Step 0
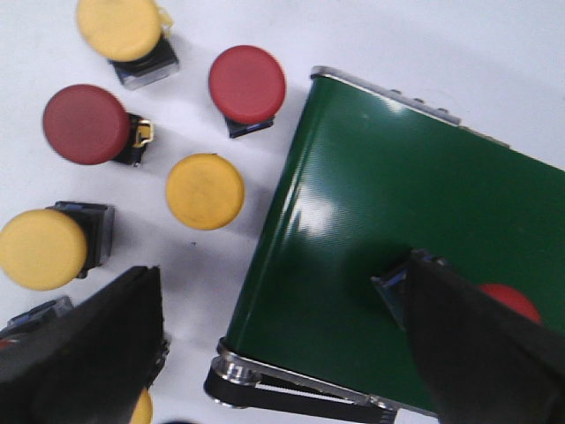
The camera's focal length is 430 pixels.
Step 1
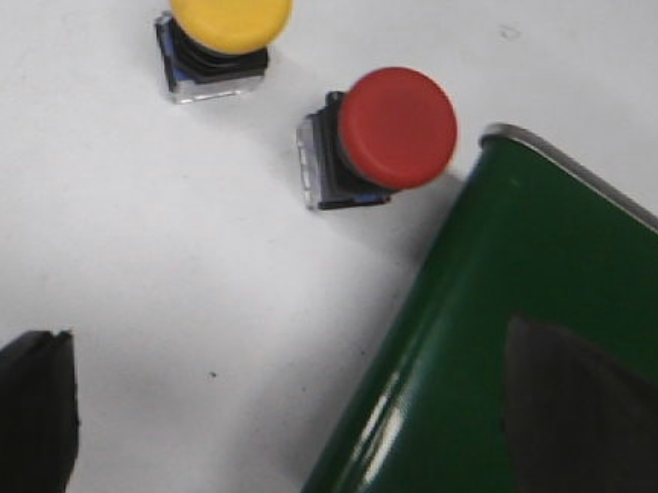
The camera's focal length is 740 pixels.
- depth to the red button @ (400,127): 229 mm.
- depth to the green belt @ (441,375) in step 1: 233 mm.
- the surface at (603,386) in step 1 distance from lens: 93 mm.
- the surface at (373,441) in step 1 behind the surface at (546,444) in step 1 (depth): 122 mm.
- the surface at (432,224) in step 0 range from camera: 233 mm.
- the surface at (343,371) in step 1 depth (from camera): 295 mm.
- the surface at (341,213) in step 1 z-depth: 301 mm.
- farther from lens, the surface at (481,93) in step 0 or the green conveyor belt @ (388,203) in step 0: The surface at (481,93) in step 0.
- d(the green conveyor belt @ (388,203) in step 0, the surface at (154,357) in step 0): 153 mm.
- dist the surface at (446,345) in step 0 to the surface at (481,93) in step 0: 261 mm.
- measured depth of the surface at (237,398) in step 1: 284 mm.
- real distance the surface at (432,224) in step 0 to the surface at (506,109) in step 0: 135 mm.
